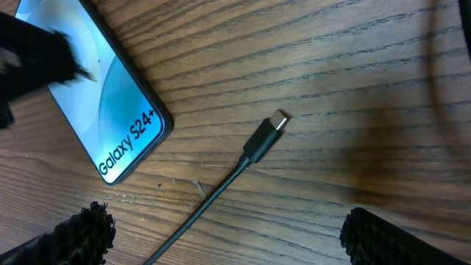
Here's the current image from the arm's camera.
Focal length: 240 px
Query: How much space is there between your fingertips and the phone? No need to be exact.
Result: 4 inches
Query: Does the connector @ [263, 138] appear on the right-hand side relative to the gripper? Yes or no?
Result: Yes
Query: Would moving the gripper 0.6 inches in its pointing direction leave it still before the connector @ [263, 138]? Yes or no?
Result: Yes
